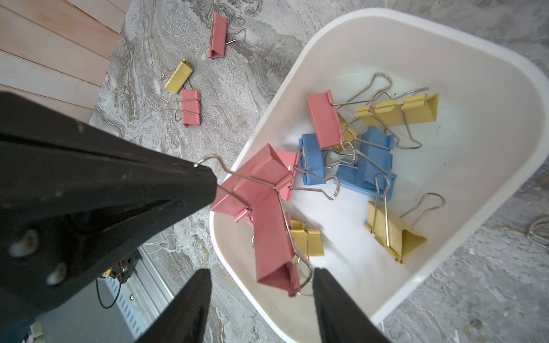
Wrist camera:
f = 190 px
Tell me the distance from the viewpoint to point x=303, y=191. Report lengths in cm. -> 22.4 cm
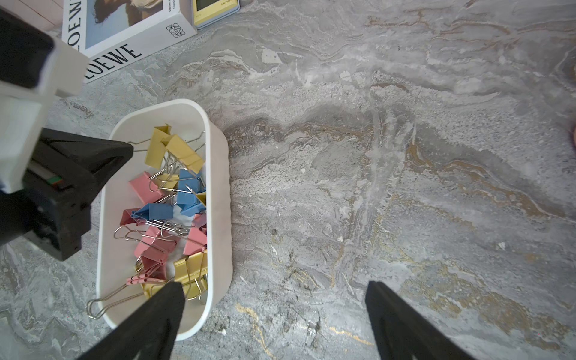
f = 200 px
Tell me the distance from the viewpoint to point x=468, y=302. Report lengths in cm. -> 19.3 cm
